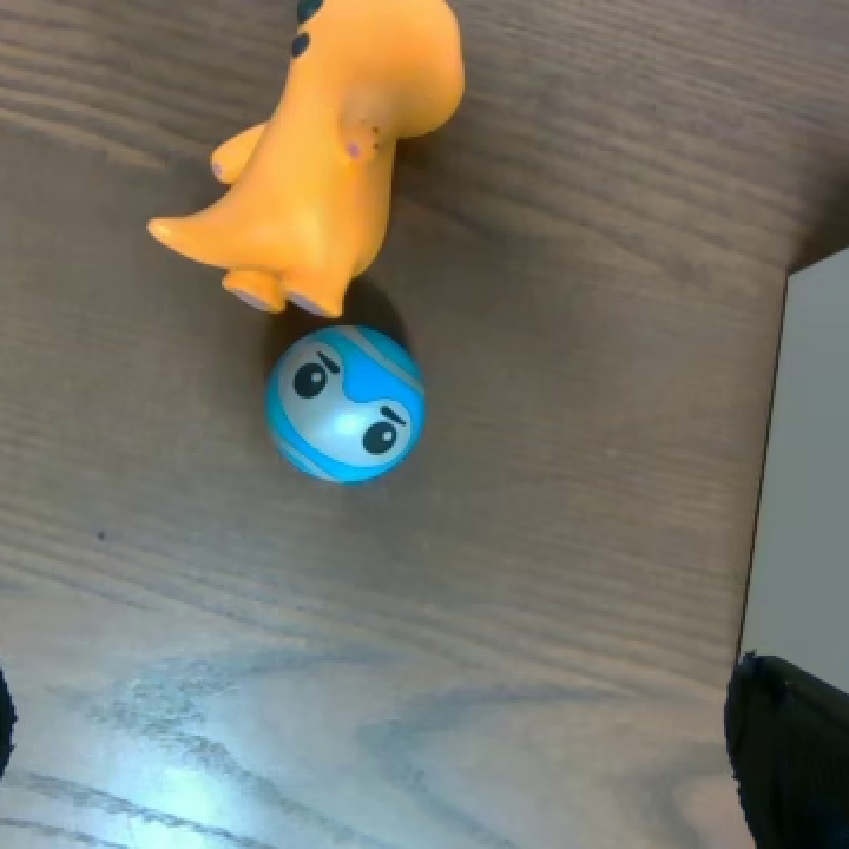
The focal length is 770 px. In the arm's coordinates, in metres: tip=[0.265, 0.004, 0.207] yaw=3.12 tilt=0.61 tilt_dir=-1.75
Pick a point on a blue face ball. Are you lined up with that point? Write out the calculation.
Blue face ball: at (345, 404)
Where the gripper would land, going straight down: (300, 586)
Error right in the picture ≈ 0.013 m
Error up in the picture ≈ 0.063 m
Picture right, in the arm's axes = (cos(yaw), sin(yaw)) = (cos(3.12), sin(3.12)) = (-1.000, 0.022)
Picture up, in the arm's axes = (-sin(yaw), cos(yaw)) = (-0.022, -1.000)
Move = error right * picture right + error up * picture up = 0.013 * (-1.000, 0.022) + 0.063 * (-0.022, -1.000) = (-0.014, -0.063) m
New position = tip + move = (0.265, 0.004) + (-0.014, -0.063) = (0.251, -0.059) m
Distance to move = sqrt((-0.014)^2 + (-0.063)^2) = 0.065 m
Lined up (within 0.02 m)? 0.065 >= 0.02, so no
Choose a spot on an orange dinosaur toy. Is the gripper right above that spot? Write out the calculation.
Orange dinosaur toy: at (293, 227)
Where the gripper would land, going straight down: (300, 586)
Error right in the picture ≈ -0.006 m
Error up in the picture ≈ 0.126 m
Picture right, in the arm's axes = (cos(yaw), sin(yaw)) = (cos(3.12), sin(3.12)) = (-1.000, 0.022)
Picture up, in the arm's axes = (-sin(yaw), cos(yaw)) = (-0.022, -1.000)
Move = error right * picture right + error up * picture up = -0.006 * (-1.000, 0.022) + 0.126 * (-0.022, -1.000) = (0.003, -0.126) m
New position = tip + move = (0.265, 0.004) + (0.003, -0.126) = (0.268, -0.122) m
Distance to move = sqrt(0.003^2 + (-0.126)^2) = 0.126 m
Lined up (within 0.02 m)? 0.126 >= 0.02, so no
